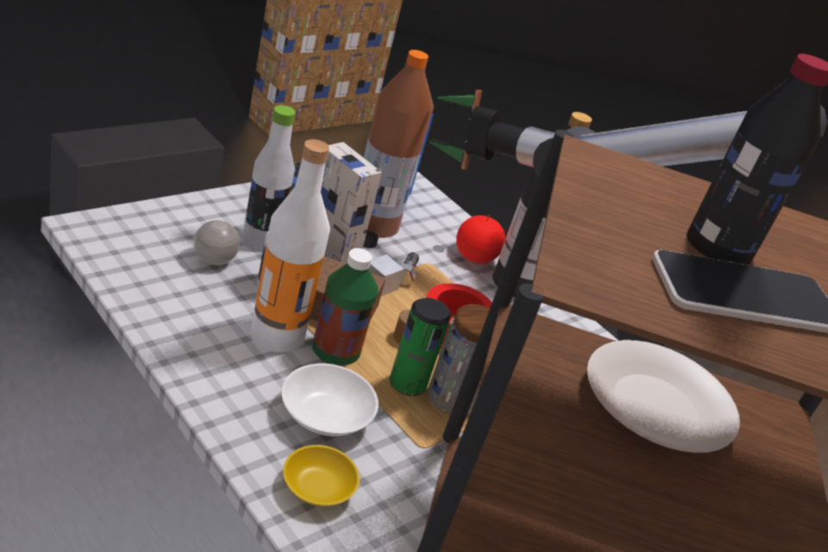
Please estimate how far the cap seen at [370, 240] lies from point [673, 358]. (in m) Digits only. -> 0.62
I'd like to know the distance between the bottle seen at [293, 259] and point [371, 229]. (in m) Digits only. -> 0.38
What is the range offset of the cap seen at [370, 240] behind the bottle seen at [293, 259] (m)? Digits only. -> 0.34
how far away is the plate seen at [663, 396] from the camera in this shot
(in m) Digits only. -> 0.99
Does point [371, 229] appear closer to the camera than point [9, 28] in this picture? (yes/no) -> Yes.
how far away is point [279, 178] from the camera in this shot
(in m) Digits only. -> 1.35
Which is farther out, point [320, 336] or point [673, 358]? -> point [320, 336]
